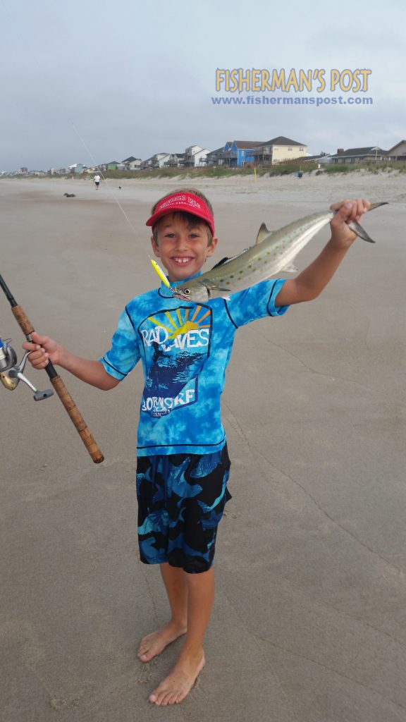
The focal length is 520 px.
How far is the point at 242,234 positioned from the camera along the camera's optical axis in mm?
10445

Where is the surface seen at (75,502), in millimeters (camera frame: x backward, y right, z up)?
(-2900, -716, -795)

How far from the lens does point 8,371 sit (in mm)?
2209

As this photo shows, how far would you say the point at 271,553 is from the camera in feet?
8.41

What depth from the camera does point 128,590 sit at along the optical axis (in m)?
2.38

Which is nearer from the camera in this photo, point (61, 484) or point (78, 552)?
point (78, 552)

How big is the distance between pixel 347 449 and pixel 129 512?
4.87ft

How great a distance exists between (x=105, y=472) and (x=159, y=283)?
4157 mm

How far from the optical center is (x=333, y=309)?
19.4 ft

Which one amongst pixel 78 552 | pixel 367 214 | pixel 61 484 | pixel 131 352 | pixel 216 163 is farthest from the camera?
pixel 216 163

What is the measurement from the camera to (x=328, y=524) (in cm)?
275

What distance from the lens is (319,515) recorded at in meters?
2.81

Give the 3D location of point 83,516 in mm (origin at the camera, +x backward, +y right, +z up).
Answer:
(-2799, -648, -844)

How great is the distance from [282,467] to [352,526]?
62 cm

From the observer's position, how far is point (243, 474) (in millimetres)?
3160

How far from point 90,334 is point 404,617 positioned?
3.92 meters

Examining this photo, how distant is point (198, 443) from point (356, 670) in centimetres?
110

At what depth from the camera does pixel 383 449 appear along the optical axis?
337 cm

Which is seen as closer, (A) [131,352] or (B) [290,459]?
(A) [131,352]

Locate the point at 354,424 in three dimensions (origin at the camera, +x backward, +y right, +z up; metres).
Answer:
(-3.67, 1.08, -0.45)

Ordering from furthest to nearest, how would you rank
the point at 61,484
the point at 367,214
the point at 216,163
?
the point at 216,163
the point at 367,214
the point at 61,484

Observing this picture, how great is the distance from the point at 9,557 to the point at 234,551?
1.11 metres
